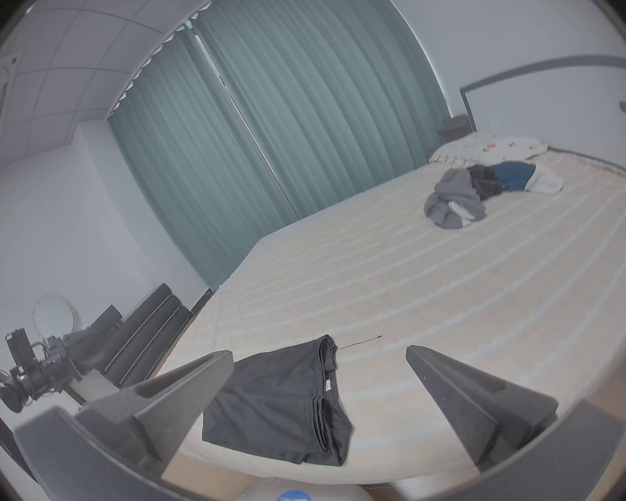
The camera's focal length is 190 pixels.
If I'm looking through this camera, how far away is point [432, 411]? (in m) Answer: 0.178
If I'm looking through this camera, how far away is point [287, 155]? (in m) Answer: 1.586
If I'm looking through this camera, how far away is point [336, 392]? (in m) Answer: 0.275
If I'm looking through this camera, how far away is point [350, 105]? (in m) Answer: 1.317
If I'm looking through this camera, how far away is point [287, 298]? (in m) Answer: 0.615
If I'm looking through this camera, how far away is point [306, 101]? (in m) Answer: 1.341
